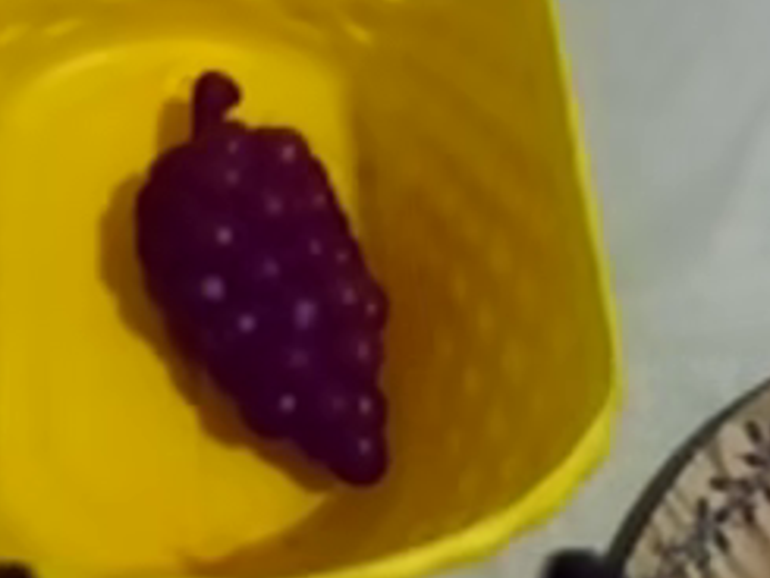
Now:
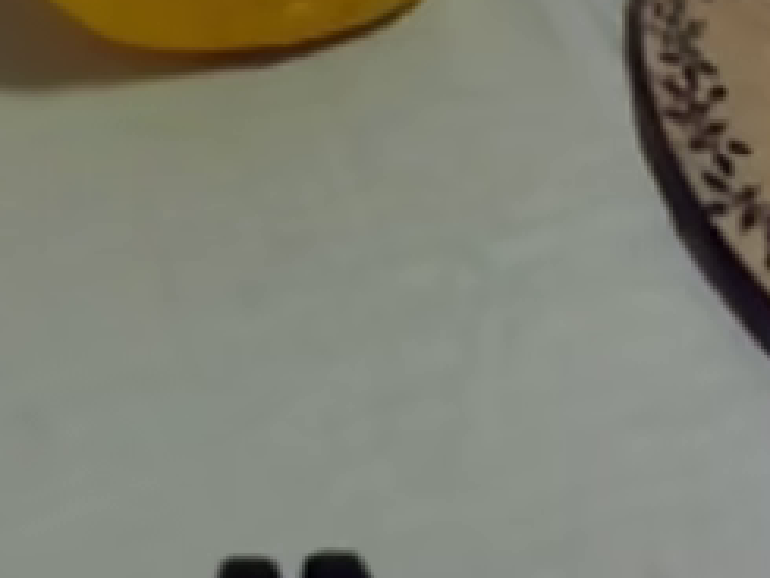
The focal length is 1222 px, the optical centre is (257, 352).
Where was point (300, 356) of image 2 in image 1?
out of view
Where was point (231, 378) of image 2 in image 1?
out of view
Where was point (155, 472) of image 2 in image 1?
out of view
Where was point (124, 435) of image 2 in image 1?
out of view
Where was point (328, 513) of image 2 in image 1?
out of view
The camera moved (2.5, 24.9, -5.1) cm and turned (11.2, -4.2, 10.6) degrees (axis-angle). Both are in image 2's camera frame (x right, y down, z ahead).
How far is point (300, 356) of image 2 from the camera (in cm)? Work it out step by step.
Same point in image 1: out of view, so can't triangulate
Estimated depth ≈ 33.8 cm
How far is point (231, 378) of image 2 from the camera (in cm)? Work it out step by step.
Same point in image 1: out of view, so can't triangulate
Estimated depth ≈ 33.5 cm
